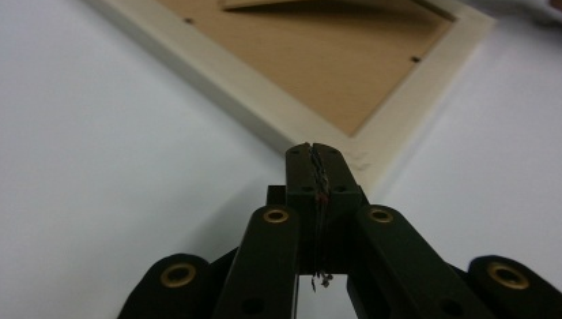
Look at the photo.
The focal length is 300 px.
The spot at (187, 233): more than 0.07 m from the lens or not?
yes
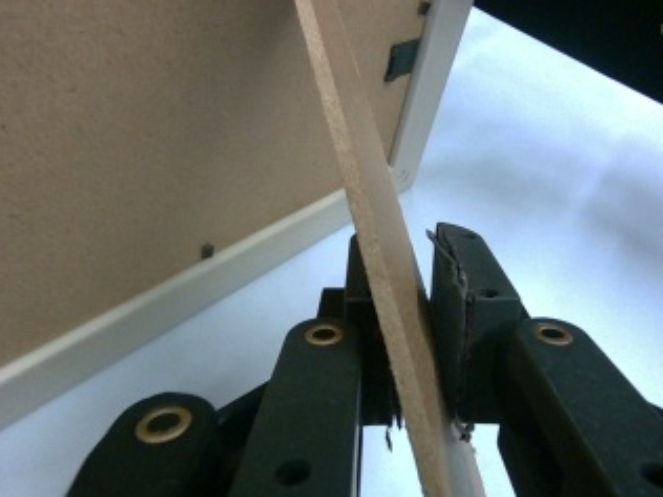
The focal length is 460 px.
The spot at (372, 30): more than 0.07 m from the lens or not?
yes
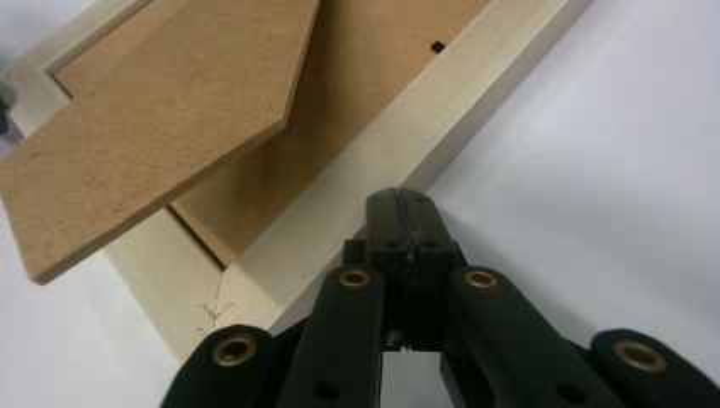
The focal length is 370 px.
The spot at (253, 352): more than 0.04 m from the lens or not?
yes
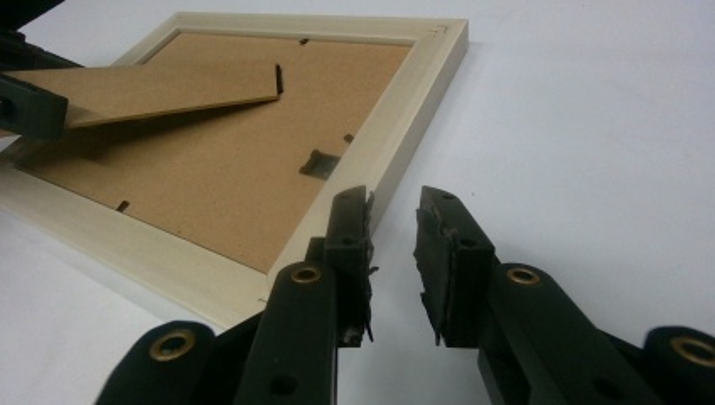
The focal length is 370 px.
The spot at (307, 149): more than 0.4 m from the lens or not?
no
